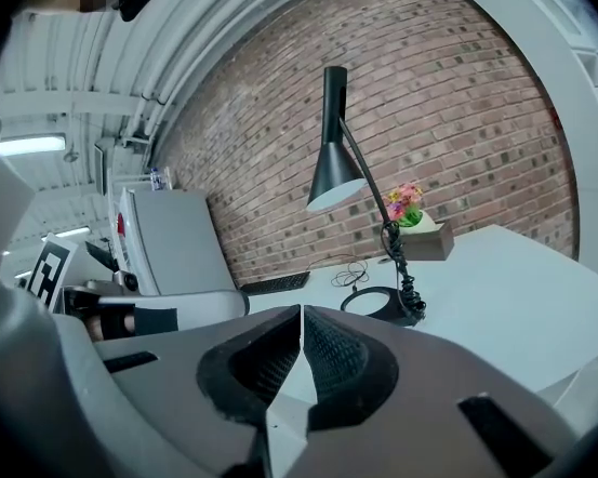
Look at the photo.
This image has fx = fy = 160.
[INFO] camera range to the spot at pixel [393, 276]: 0.454 m
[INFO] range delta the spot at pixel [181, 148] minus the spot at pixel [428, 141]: 0.774 m
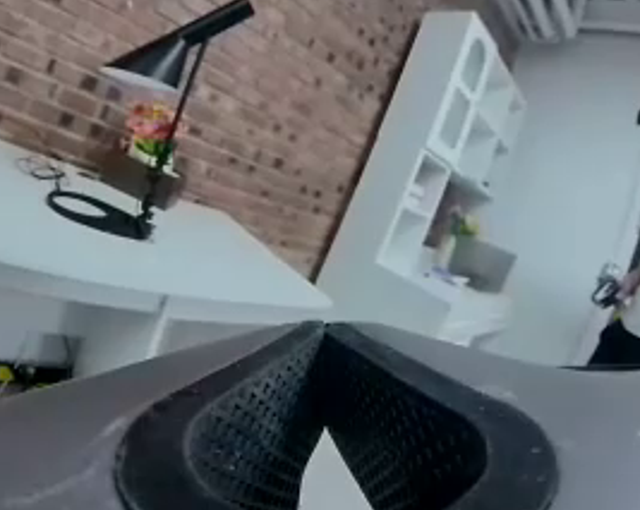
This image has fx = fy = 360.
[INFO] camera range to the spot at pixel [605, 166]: 1.876 m
